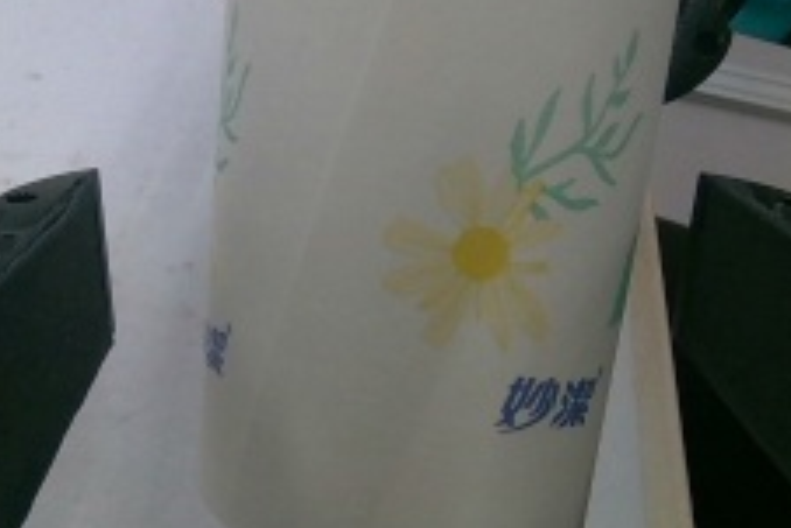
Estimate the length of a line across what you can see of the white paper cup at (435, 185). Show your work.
Actual size ≈ 4.3 cm
Edge pixels: (219, 179), (642, 192)
Size in pixels = √((642 - 219)² + (192 - 179)²) = 423 px
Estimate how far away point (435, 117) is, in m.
0.07
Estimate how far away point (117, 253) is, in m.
0.21
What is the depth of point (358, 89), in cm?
6.7
